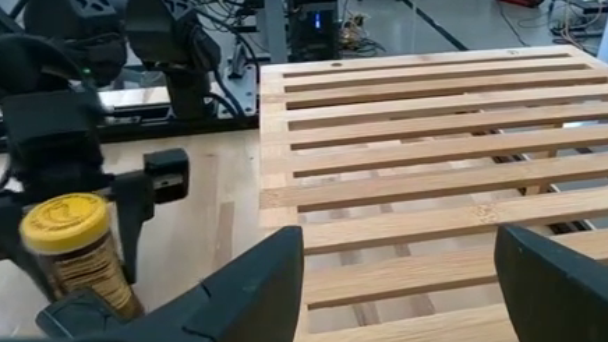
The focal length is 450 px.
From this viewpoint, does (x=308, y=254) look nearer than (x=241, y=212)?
Yes

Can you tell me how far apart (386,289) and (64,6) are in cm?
38.1

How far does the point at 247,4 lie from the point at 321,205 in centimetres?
225.0

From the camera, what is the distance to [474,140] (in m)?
0.231

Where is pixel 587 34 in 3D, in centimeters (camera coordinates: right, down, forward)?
(218.5, -105.6, 325.2)

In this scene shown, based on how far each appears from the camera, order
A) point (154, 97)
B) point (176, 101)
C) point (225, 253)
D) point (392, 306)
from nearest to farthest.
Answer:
point (392, 306), point (225, 253), point (176, 101), point (154, 97)

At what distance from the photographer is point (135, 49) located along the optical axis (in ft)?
1.847

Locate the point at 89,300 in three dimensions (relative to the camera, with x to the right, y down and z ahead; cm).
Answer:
(-12.5, 7.6, 28.1)

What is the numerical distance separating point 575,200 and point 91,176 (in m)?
0.329

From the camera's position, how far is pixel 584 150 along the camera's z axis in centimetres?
22.6

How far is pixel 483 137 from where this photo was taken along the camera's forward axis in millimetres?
234

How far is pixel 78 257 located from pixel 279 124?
0.501 ft

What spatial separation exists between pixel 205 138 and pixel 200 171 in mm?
80

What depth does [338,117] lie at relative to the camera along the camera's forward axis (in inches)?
10.48

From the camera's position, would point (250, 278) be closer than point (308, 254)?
Yes

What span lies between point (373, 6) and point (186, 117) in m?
3.911

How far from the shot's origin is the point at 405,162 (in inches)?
8.66

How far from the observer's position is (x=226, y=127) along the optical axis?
63.6 centimetres

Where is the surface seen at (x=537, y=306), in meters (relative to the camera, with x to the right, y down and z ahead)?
(0.045, 0.026, 0.082)

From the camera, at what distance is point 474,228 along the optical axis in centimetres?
17.4

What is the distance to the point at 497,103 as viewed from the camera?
0.268 meters

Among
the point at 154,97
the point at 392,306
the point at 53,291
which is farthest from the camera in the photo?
the point at 154,97

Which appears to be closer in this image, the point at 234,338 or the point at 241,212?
the point at 234,338
